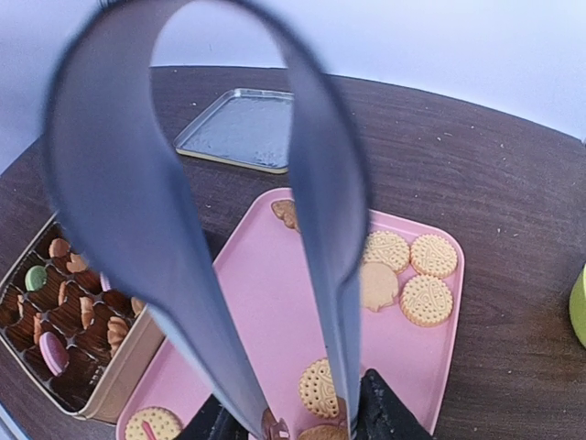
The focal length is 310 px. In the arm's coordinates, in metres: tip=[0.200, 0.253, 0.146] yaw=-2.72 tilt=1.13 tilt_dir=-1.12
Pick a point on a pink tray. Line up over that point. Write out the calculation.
Pink tray: at (261, 268)
Where the gripper would land: (312, 416)
Error right in the image ≈ -0.044 m
Error up in the image ≈ 0.132 m
Image right, in the arm's axes = (cos(yaw), sin(yaw)) = (cos(-2.72), sin(-2.72)) = (-0.912, -0.409)
Image up, in the arm's axes = (-sin(yaw), cos(yaw)) = (0.409, -0.912)
Move = error right · image right + error up · image up = -0.044 · (-0.912, -0.409) + 0.132 · (0.409, -0.912) = (0.094, -0.102) m
Goal = tip + move = (0.200, 0.253) + (0.094, -0.102) = (0.294, 0.151) m
Length of the move = √(0.094² + (-0.102)²) = 0.139 m
Lined up already (within 0.02 m)? 0.139 ≥ 0.02, so no
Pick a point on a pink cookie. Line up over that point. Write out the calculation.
Pink cookie: at (56, 357)
Where the gripper would land: (312, 416)
Error right in the image ≈ -0.198 m
Error up in the image ≈ 0.014 m
Image right, in the arm's axes = (cos(yaw), sin(yaw)) = (cos(-2.72), sin(-2.72)) = (-0.912, -0.409)
Image up, in the arm's axes = (-sin(yaw), cos(yaw)) = (0.409, -0.912)
Move = error right · image right + error up · image up = -0.198 · (-0.912, -0.409) + 0.014 · (0.409, -0.912) = (0.186, 0.068) m
Goal = tip + move = (0.200, 0.253) + (0.186, 0.068) = (0.386, 0.321) m
Length of the move = √(0.186² + 0.068²) = 0.198 m
Lined up already (within 0.02 m)? 0.198 ≥ 0.02, so no
